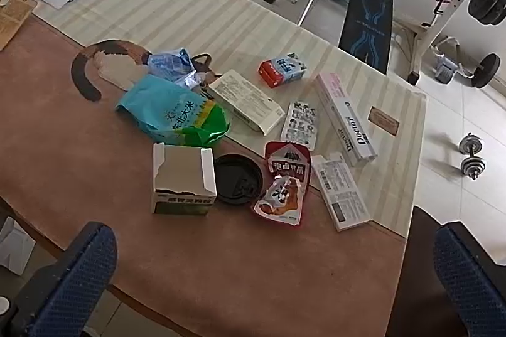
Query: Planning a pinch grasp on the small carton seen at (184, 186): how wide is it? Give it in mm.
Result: 80 mm
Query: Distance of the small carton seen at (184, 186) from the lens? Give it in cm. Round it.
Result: 47 cm
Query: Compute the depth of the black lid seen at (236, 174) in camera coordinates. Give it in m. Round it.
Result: 0.61 m
